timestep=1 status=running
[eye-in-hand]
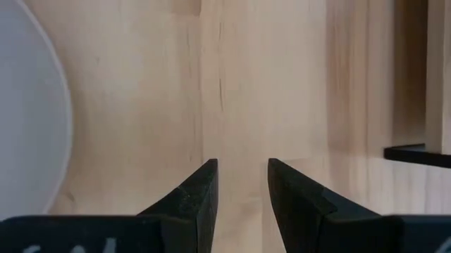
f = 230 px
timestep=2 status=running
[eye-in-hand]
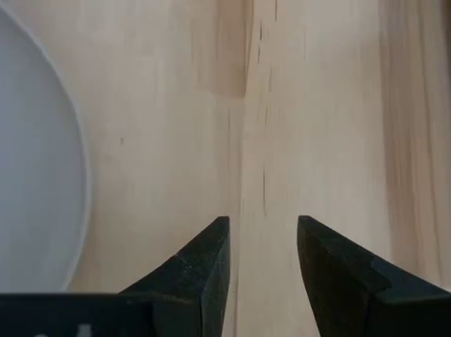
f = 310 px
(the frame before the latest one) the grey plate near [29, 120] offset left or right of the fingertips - left 11.9 cm
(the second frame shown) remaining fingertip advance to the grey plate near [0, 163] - 2.7 cm
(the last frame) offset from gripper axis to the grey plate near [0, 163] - left 11.1 cm, up 1.5 cm
